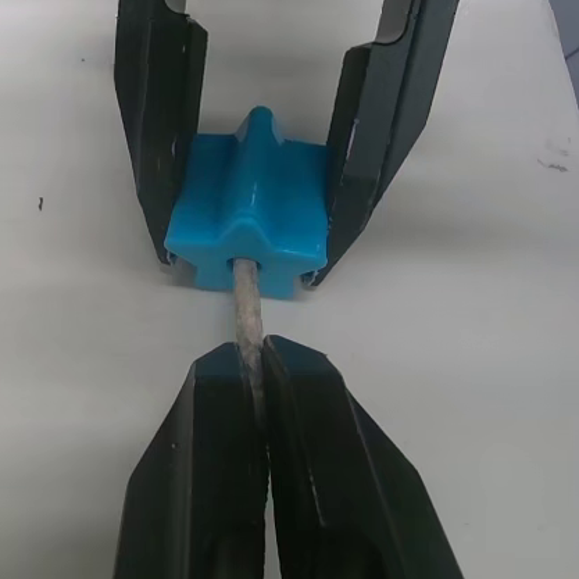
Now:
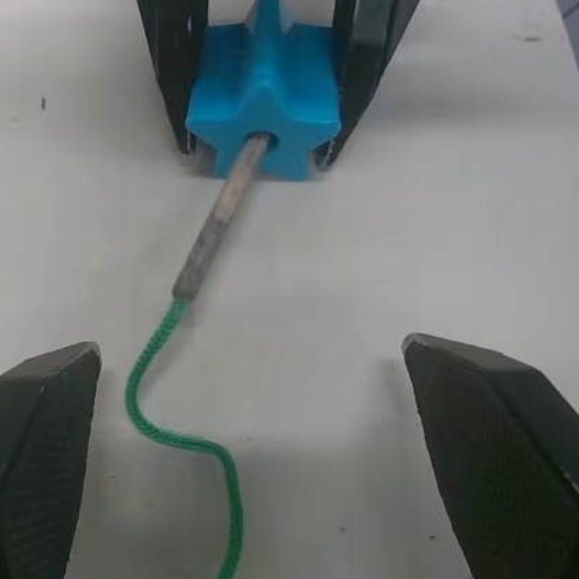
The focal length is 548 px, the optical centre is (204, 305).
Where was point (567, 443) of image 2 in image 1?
on the gripper
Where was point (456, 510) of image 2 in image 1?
on the gripper
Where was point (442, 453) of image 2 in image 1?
on the gripper
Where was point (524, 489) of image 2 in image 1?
on the gripper
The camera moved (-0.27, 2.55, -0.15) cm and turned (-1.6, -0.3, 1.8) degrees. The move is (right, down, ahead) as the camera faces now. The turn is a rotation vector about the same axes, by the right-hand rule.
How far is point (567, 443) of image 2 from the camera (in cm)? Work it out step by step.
In image 1: it moves with the camera, so can't triangulate
Depth ≈ 6.3 cm
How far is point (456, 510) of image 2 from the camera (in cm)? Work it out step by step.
In image 1: it moves with the camera, so can't triangulate
Depth ≈ 8.0 cm
